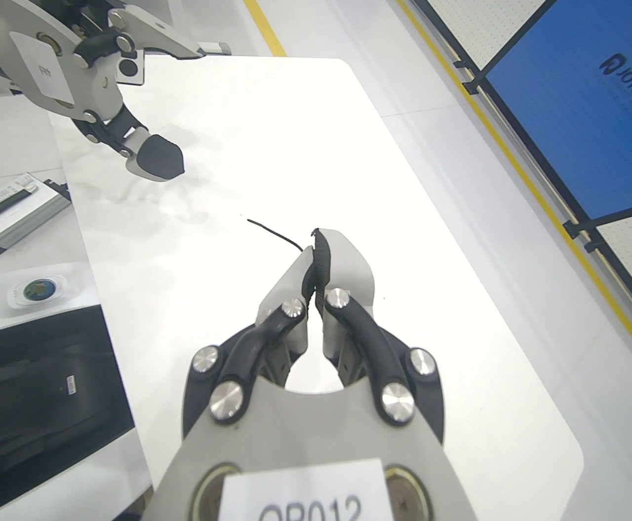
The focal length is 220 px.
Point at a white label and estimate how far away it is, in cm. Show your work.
Location: (349, 491)
Endpoints: (222, 489), (386, 489)
Size in pixels = 386 − 222 = 164 px
Physical size ≈ 3.3 cm
Depth = focal length × physical size / size in pixels = 220 × 3.3 / 164 = 4.4 cm
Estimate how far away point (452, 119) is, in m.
1.754
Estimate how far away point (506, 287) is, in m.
1.393
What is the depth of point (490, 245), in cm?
146.3
